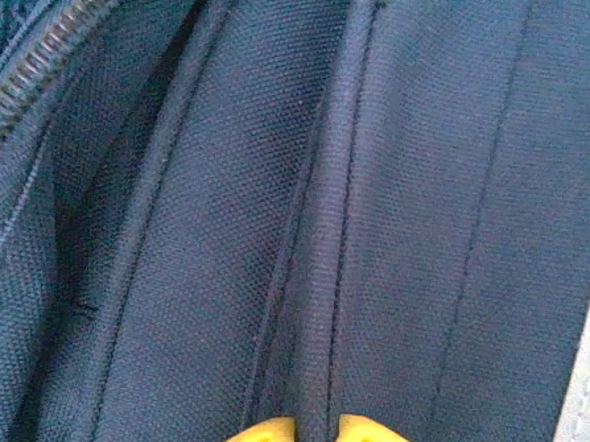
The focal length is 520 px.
(1) Camera-to-zipper located at <8, 115> range? Answer in centimeters. Just the number.
Solution: 8.7
(2) What distance is point <95, 153> from the camera at? Answer in centimeters. Just the number.
Solution: 10.7
(3) What distance separates point <223, 376> from the camera? Answer in centimeters. Just the number.
Solution: 10.4
(4) Depth estimate for point <437, 294>, please. Answer in centimeters. Just the number.
Solution: 10.4
(5) How far does point <248, 389> lie from the point of view of this shot? Answer in centimeters. Just the number.
Solution: 10.4
(6) For this image, determine the depth of point <532, 219>. Answer in centimeters. Just the number.
Solution: 10.3
(7) Work out how far point <320, 23> is from the camera's viewpoint. Answer in centimeters. Just the number.
Solution: 10.9
